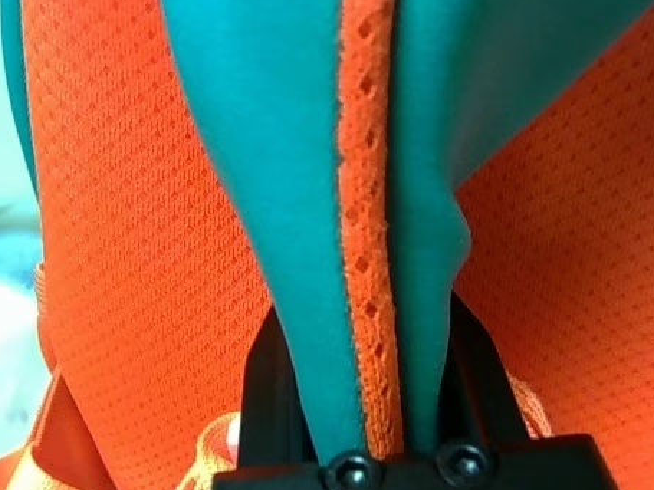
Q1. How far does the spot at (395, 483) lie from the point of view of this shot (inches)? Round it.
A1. 3

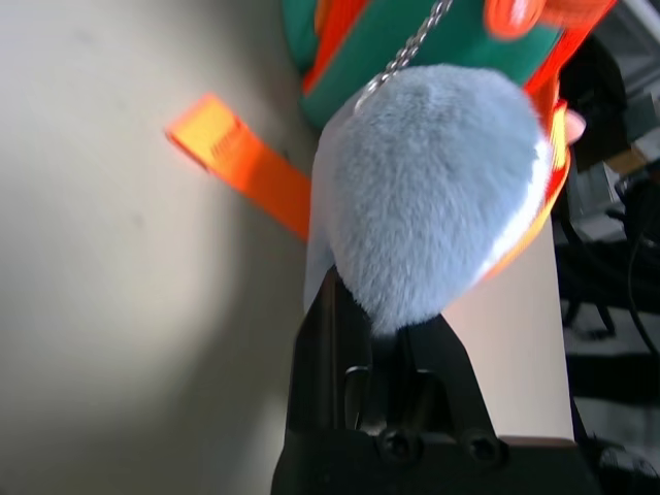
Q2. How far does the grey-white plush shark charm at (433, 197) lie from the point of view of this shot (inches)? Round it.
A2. 4

